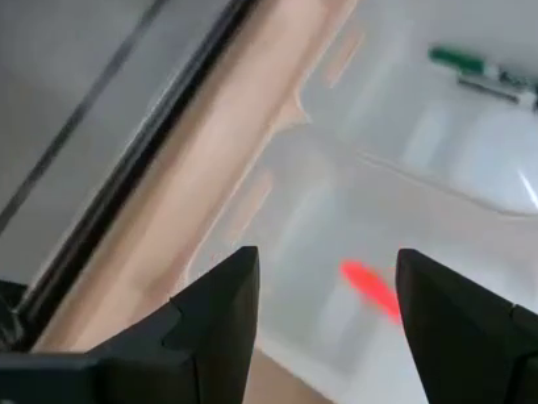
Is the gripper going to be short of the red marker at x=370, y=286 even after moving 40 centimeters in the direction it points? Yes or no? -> No.
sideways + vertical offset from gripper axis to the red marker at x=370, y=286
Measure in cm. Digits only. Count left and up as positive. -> (-4.2, -10.8)
